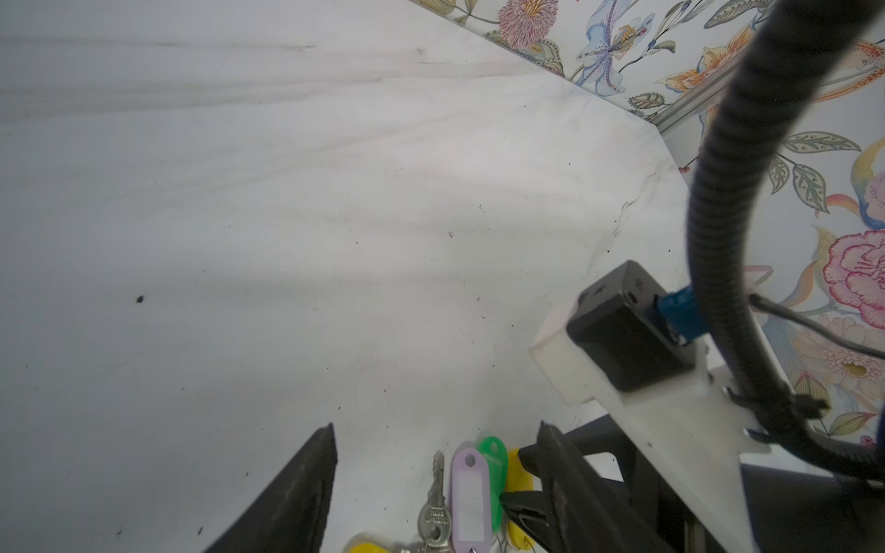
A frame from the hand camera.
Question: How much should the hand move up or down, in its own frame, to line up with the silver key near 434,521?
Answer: Go 10 cm down.

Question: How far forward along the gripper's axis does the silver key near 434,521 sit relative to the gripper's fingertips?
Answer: Estimated 3 cm.

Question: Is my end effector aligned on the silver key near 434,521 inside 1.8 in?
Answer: No.

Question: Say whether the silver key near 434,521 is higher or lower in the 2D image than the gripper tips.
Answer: The silver key near 434,521 is lower in the 2D image.

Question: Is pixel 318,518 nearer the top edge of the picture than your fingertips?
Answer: No.

